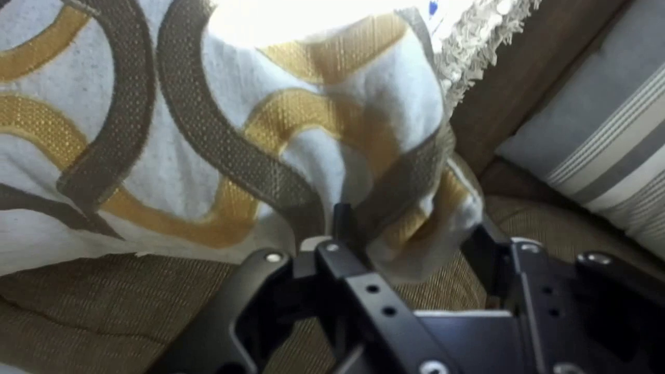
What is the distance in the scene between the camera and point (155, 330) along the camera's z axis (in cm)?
33.3

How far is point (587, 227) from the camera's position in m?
0.625

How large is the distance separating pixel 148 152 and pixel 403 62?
0.368 ft

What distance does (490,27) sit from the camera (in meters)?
0.462

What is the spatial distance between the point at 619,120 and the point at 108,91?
0.635 m

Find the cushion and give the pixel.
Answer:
(234, 139)

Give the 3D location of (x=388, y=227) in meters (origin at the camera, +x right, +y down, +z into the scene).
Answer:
(0.021, 0.016, 0.153)

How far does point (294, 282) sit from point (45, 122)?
132mm

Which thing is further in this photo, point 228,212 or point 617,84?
point 617,84

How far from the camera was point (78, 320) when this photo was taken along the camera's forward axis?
1.101 ft

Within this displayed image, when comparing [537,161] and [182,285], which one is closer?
[182,285]

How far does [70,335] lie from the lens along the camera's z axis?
0.334m

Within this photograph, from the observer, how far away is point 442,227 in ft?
0.490

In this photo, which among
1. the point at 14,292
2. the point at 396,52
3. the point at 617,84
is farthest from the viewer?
the point at 617,84

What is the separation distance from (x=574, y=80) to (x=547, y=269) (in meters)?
0.587

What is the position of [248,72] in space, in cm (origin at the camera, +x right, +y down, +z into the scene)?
(-3.4, -4.6, 14.9)

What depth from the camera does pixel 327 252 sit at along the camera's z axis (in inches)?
4.80

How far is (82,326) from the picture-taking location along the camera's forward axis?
1.103 ft
